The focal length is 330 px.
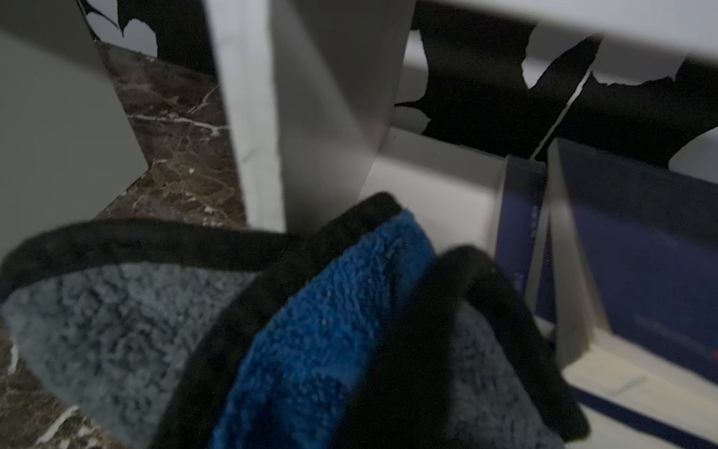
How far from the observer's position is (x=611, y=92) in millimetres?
348

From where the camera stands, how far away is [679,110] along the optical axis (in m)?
0.34

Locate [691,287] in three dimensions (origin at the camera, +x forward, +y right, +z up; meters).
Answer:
(0.120, 0.115, -0.020)

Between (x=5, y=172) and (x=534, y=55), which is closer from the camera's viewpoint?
(x=5, y=172)

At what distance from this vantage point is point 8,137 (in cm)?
21.2

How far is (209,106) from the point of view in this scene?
423 mm

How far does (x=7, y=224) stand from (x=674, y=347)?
14.49 inches

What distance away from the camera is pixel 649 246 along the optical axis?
13.3 cm

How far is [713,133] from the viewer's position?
344 mm

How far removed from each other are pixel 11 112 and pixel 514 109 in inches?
17.75

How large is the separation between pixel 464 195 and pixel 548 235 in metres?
0.05

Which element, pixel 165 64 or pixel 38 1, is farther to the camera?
pixel 165 64

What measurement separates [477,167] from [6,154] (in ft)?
1.02

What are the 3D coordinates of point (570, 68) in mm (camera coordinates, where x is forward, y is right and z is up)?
(347, 215, 148)

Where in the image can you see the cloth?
[107, 329]

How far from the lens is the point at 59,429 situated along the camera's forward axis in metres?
0.20

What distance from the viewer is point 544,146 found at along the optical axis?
0.41 meters

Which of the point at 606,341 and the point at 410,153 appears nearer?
the point at 606,341
